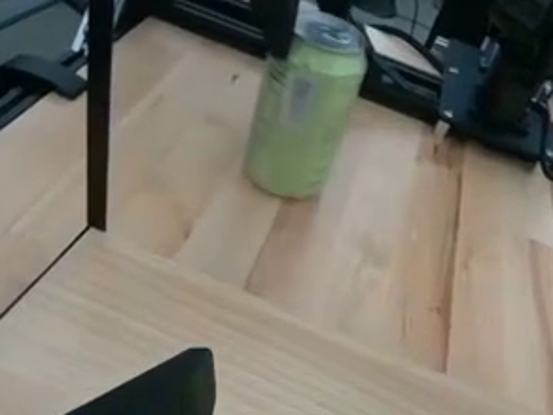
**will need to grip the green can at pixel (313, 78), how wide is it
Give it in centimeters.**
6.3 cm

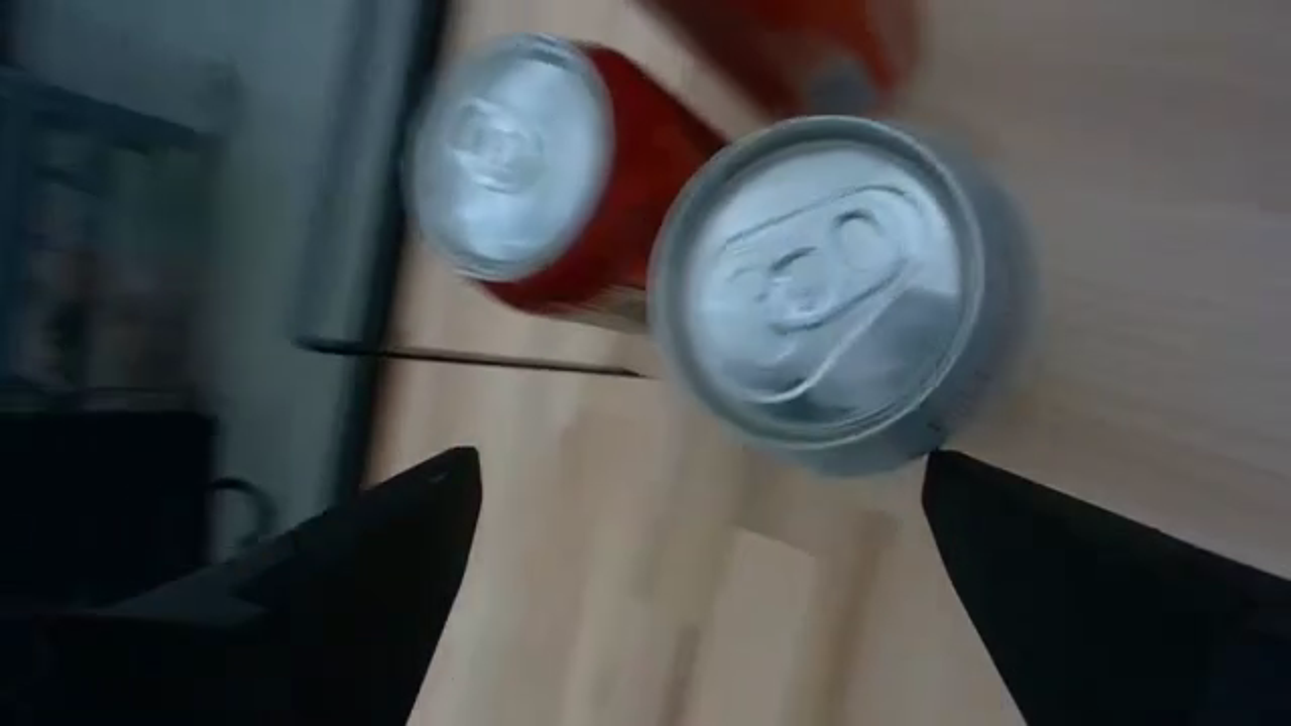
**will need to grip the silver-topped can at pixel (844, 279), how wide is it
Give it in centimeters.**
5.5 cm

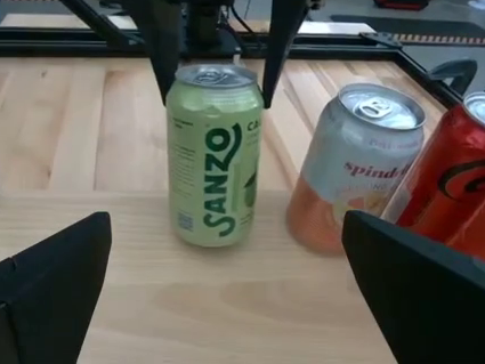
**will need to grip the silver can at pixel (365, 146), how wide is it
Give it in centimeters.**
6.1 cm

